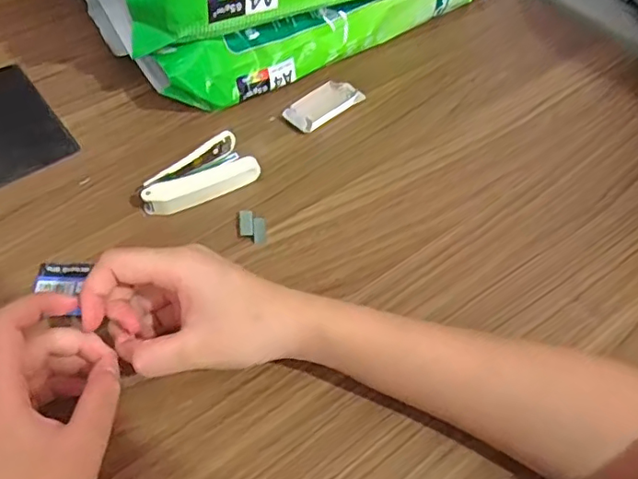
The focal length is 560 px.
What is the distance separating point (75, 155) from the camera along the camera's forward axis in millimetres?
452

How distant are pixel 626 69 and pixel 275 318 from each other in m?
0.48

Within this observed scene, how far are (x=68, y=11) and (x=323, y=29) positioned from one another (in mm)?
264

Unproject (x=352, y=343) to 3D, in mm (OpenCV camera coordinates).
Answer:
(18, 56, 306)

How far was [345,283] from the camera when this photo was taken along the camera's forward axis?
40.2cm

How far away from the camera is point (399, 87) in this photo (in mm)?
522

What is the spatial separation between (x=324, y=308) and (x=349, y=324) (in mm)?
17

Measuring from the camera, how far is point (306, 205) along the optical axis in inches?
17.23

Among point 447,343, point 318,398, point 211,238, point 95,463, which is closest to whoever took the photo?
point 95,463

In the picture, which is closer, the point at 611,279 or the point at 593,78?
the point at 611,279

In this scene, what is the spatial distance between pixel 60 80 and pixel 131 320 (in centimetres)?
29.5

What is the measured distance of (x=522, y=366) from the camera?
293 millimetres

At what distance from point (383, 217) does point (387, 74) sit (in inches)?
6.74

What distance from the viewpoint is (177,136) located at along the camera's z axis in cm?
47.4

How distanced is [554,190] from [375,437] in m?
0.25

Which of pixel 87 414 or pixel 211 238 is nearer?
pixel 87 414

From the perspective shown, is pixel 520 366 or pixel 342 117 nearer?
pixel 520 366

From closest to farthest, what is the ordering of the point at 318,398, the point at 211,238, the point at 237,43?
the point at 318,398, the point at 211,238, the point at 237,43

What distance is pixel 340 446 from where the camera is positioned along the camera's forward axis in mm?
330

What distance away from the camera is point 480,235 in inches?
17.08

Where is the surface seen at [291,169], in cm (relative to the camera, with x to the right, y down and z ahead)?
(-2.3, -5.8, 45.8)

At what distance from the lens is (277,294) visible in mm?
314

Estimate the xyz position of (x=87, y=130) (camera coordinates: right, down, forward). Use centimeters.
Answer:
(-19.9, -9.4, 46.9)
